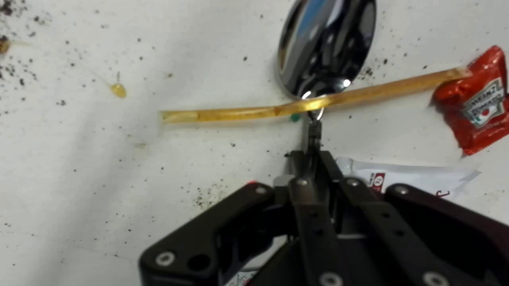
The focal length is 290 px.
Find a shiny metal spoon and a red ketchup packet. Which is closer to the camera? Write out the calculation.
Shiny metal spoon: pixel (328, 50), depth ~ 13.1 cm
Red ketchup packet: pixel (486, 105), depth ~ 17.1 cm
Comparison: 13.1 < 17.1
Answer: shiny metal spoon
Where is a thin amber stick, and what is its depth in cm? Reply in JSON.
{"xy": [238, 114], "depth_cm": 14.9}
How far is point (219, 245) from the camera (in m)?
0.094
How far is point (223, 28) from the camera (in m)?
0.129
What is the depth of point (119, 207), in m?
0.164
